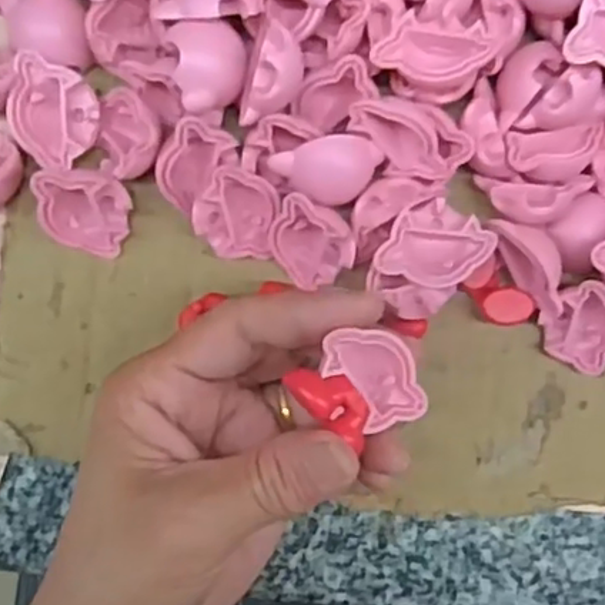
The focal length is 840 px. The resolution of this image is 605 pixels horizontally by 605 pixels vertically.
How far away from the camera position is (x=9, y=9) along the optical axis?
0.287m

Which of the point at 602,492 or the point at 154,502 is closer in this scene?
the point at 154,502

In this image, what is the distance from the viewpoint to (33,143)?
0.281 meters

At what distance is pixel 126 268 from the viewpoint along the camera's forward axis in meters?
0.293

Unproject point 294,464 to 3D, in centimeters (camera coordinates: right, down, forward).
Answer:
(-0.2, 4.4, 23.0)

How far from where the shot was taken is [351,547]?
0.297m

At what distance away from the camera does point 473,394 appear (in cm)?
29.8

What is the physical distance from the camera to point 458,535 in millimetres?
298

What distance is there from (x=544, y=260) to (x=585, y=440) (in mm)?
70

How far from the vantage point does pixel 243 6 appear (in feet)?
0.852

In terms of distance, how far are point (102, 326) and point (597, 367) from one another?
17.3cm

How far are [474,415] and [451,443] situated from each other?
1.3cm

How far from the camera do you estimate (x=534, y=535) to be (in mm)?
298

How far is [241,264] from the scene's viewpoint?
0.966ft

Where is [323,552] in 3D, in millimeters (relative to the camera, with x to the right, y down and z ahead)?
(7, 89, 296)

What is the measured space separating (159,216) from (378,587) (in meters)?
0.152

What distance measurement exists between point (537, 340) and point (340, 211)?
8.5 centimetres

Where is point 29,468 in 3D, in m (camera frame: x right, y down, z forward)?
(-0.095, 0.058, 0.296)

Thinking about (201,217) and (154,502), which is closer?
(154,502)

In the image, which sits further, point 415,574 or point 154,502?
point 415,574

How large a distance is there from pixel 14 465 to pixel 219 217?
0.366 feet
